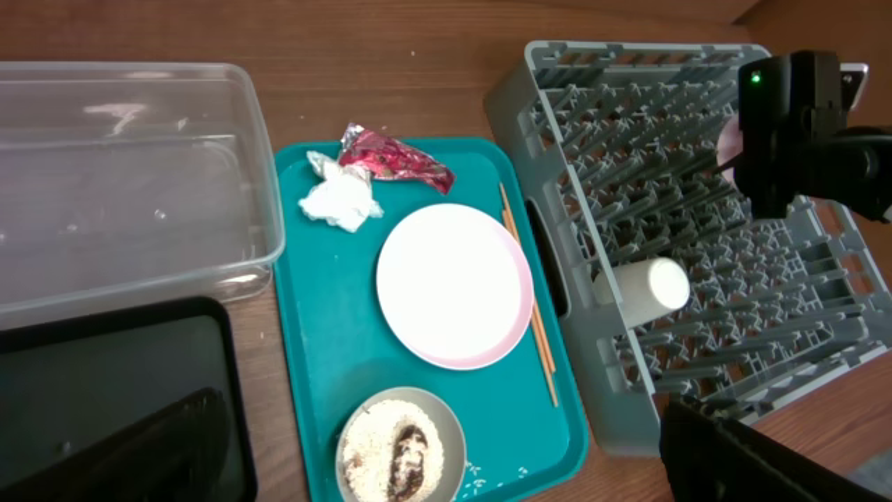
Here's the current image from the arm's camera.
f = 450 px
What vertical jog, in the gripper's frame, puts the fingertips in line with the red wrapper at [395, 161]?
Down: 61 millimetres
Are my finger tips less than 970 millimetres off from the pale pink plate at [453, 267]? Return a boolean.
True
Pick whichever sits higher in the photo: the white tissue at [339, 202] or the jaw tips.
The white tissue at [339, 202]
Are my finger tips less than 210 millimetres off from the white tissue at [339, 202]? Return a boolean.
False
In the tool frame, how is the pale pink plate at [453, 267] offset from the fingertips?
Right: 7 millimetres / down: 174 millimetres / forward: 392 millimetres
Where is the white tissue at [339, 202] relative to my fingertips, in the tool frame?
Left: 112 millimetres / down: 89 millimetres / forward: 374 millimetres
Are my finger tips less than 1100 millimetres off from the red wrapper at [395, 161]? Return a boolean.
True
